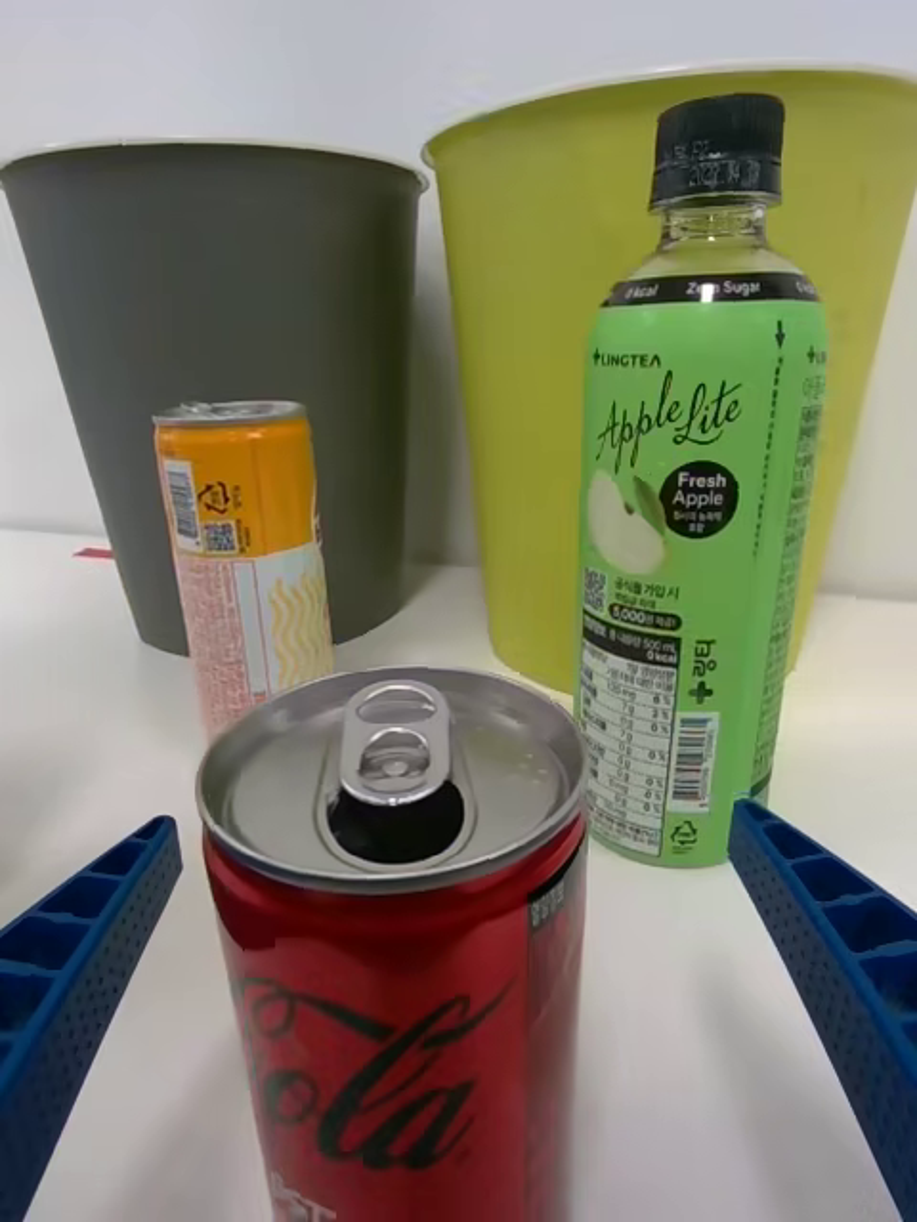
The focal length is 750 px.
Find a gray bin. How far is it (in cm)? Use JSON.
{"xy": [213, 365], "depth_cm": 32.2}
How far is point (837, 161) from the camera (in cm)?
23.8
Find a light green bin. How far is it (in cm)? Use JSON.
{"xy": [547, 365], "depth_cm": 28.4}
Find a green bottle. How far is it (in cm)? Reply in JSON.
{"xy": [696, 518], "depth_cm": 18.9}
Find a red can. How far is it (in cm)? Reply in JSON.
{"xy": [398, 938], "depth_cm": 8.1}
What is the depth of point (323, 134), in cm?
44.4
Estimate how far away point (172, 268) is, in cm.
30.2
